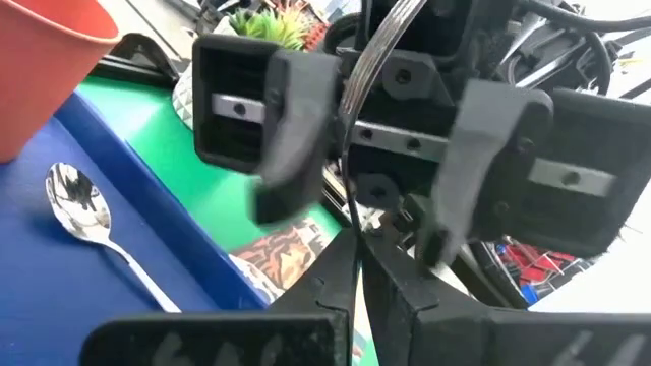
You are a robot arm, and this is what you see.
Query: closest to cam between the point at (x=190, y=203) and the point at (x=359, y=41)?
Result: The point at (x=359, y=41)
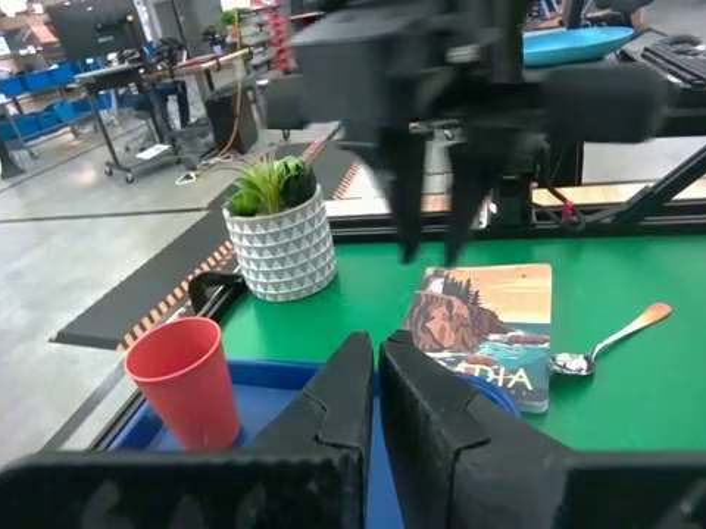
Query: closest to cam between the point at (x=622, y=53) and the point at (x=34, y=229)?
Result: The point at (x=622, y=53)
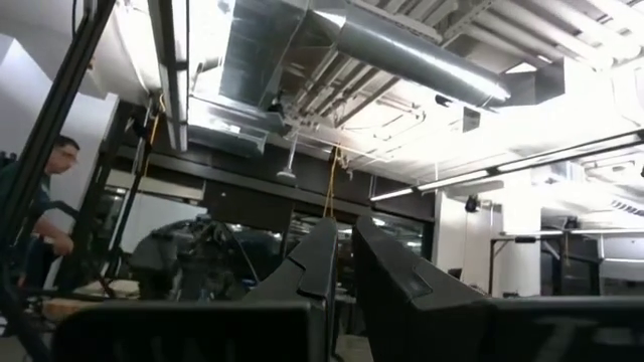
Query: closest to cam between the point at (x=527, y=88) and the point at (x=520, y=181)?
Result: The point at (x=527, y=88)
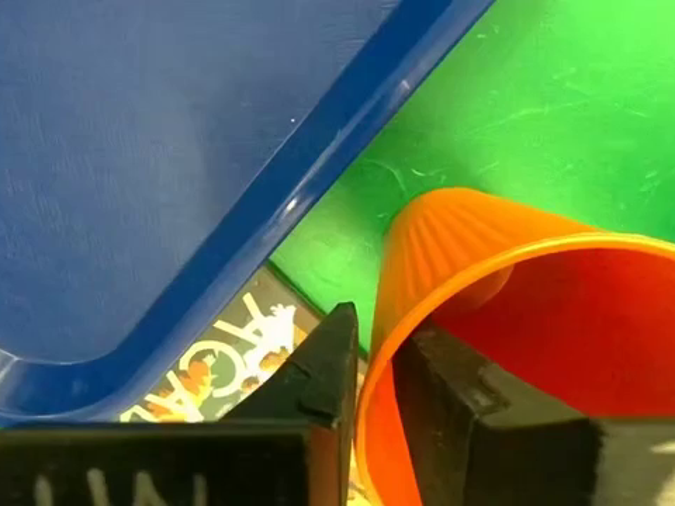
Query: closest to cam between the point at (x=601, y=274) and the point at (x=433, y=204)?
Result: The point at (x=601, y=274)
